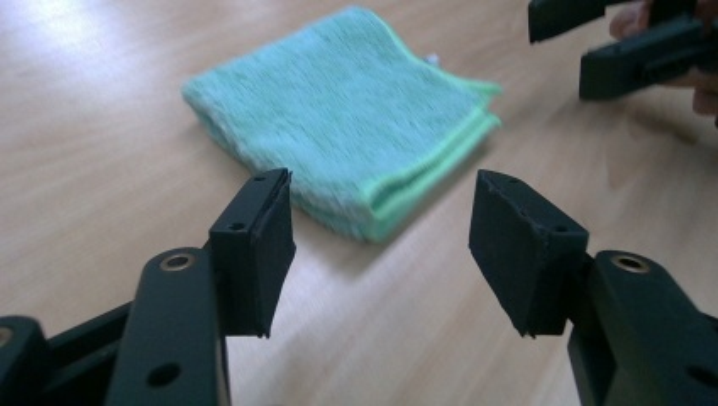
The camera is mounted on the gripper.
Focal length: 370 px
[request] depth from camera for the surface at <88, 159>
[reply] 0.180 meters.
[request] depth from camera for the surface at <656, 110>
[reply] 0.262 meters.
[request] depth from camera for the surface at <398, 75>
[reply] 0.231 meters.
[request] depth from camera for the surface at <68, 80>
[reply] 0.209 meters.
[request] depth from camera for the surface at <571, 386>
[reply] 0.146 meters.
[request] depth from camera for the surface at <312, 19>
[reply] 0.276 meters.
